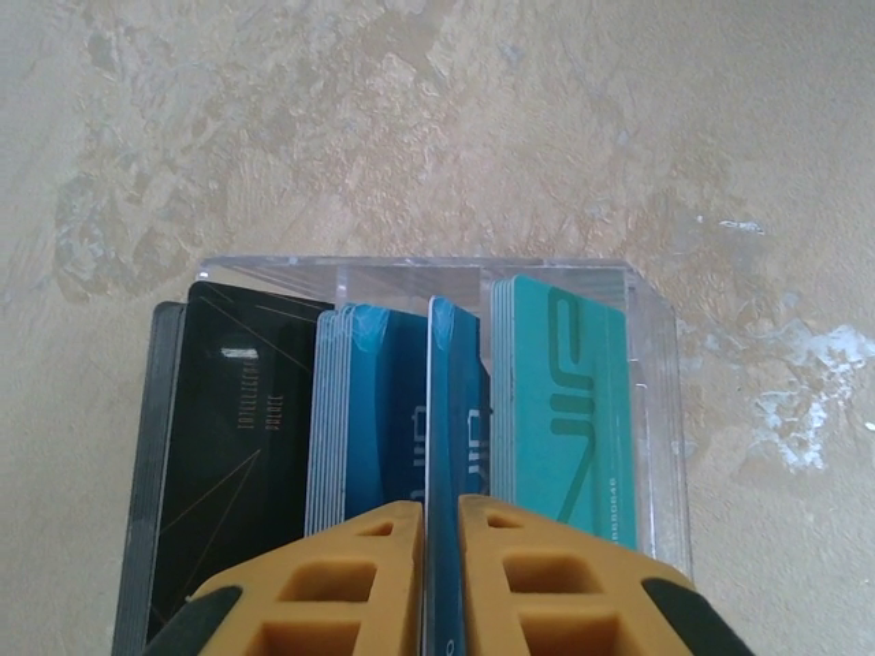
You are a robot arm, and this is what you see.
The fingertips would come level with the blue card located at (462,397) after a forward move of 2.2 cm.
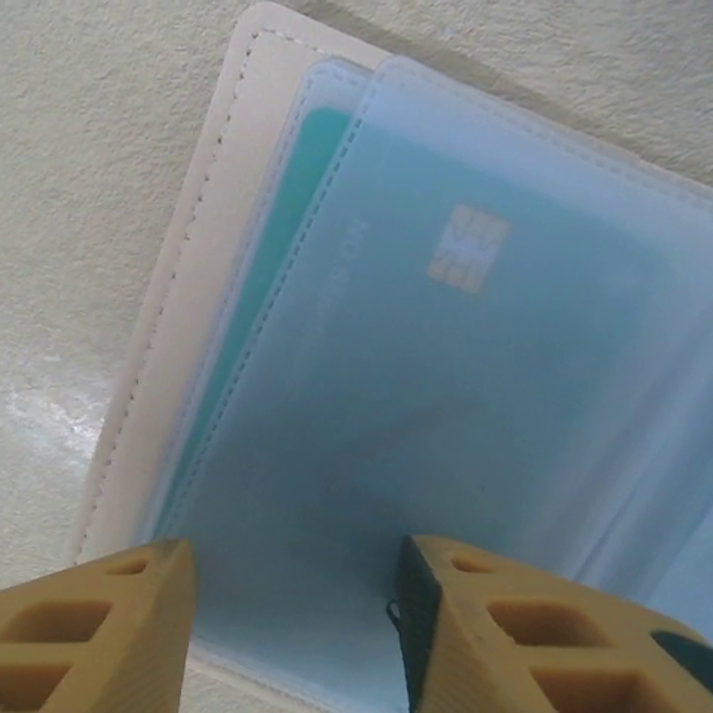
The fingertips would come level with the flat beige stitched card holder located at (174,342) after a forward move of 1.9 cm.
